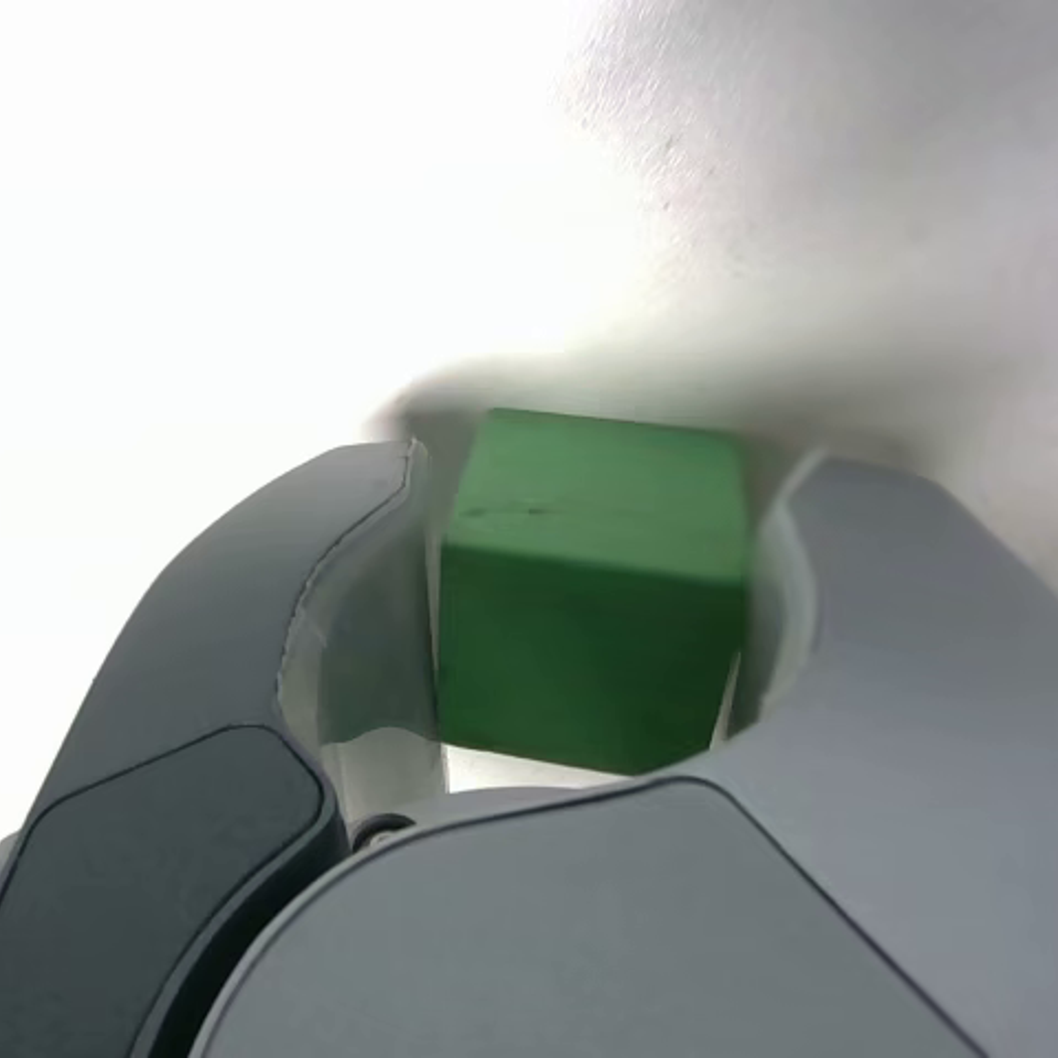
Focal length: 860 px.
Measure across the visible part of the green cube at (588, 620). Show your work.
Real span ~ 5.3 cm
Edges: (574, 763), (610, 421)
Span in pixels = sqrt((610 - 574)**2 + (763 - 421)**2) = 344 px
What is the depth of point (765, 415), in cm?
13.3
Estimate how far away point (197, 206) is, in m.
0.135
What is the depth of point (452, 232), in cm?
12.8
